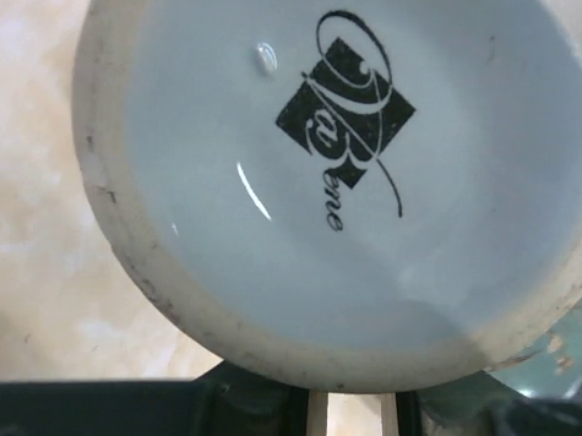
Query: Report the point-to-point distance between the spot at pixel column 309, row 140 and the spot at pixel column 104, row 1.
[1] 63 millimetres
[2] 35 millimetres
Result: [2] 35 millimetres
Query: Quick sanity check: the spot at pixel column 104, row 1 more than 50 millimetres out from the camera?
[1] Yes
[2] No
Result: [1] Yes
Query: Could you estimate how far the spot at pixel column 104, row 179 is from the camera?
[1] 130 millimetres
[2] 80 millimetres
Result: [2] 80 millimetres
Query: In this picture, how far from the camera is the spot at pixel column 251, row 332?
[1] 77 millimetres
[2] 40 millimetres
Result: [1] 77 millimetres
Query: What's the z-distance of the spot at pixel column 134, row 87 from the camera?
[1] 79 millimetres
[2] 39 millimetres
[3] 158 millimetres
[4] 20 millimetres
Result: [1] 79 millimetres
Query: I want to know how far the spot at pixel column 309, row 140 is from the camera.
[1] 320 millimetres
[2] 160 millimetres
[3] 80 millimetres
[4] 639 millimetres
Result: [3] 80 millimetres
